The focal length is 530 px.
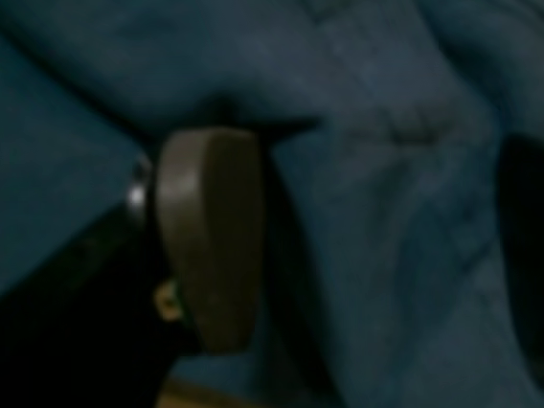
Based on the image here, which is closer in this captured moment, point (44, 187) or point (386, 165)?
point (386, 165)

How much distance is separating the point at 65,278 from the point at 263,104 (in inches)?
1.69

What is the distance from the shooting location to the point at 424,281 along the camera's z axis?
0.317ft

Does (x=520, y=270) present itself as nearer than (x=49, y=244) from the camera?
Yes

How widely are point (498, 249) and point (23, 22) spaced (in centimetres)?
9.6

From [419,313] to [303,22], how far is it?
5.8 cm

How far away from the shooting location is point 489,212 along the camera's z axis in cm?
9.5

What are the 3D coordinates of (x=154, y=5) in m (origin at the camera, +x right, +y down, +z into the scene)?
(-0.020, -0.035, 0.098)

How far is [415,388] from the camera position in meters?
0.096

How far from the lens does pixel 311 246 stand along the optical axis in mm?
97

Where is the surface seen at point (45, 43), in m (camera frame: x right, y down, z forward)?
(-0.039, -0.029, 0.104)

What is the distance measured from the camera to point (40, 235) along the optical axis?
133mm

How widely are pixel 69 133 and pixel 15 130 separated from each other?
1.2 cm

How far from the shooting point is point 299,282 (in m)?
0.102

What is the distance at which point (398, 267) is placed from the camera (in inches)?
3.81

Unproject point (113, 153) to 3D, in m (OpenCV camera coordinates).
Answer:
(-0.034, -0.011, 0.128)

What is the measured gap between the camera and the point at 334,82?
9.3cm

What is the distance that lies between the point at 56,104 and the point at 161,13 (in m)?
0.044

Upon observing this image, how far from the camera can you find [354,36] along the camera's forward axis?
0.308 feet

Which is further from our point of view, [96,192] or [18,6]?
[96,192]
